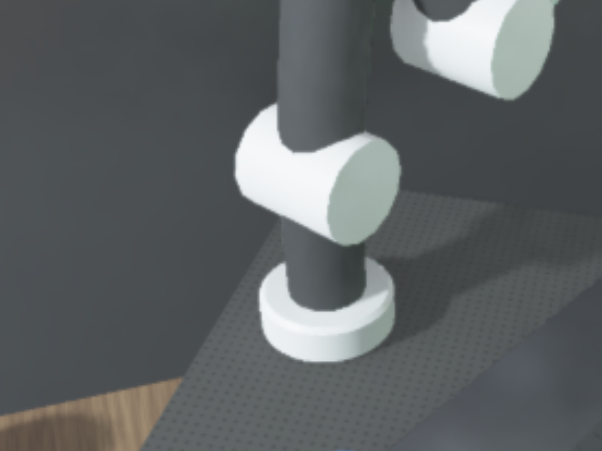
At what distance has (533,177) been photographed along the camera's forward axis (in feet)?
3.612

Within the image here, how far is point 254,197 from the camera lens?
2.430ft

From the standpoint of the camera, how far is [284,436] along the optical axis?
720mm

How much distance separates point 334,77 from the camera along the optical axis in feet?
2.194

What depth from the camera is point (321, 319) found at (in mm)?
765

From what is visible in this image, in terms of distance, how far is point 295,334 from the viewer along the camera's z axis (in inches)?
30.07

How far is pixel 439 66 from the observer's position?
0.697m
